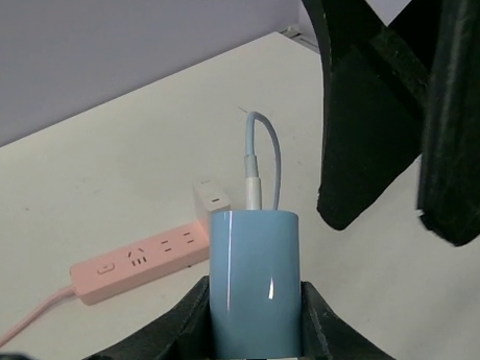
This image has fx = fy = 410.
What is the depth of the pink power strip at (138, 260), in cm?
49.2
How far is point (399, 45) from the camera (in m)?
0.17
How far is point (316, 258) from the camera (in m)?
0.52
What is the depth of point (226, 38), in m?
0.81
